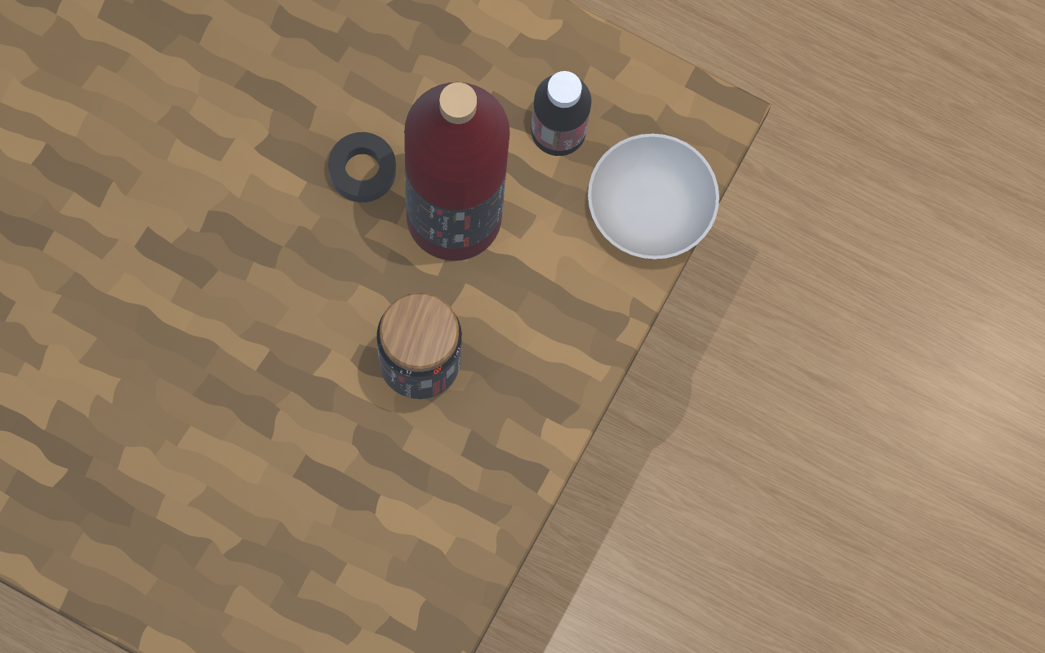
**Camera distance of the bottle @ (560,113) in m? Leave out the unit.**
2.40

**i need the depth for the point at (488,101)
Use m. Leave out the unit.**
2.22

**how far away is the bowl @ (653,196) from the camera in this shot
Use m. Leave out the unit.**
2.47

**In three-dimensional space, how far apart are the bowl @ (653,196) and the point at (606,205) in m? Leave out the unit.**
0.05

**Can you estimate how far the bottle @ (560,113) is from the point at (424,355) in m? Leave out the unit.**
0.26

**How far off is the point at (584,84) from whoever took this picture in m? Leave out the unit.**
2.42

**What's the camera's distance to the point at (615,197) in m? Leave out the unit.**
2.47

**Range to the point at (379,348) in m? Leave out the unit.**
2.34

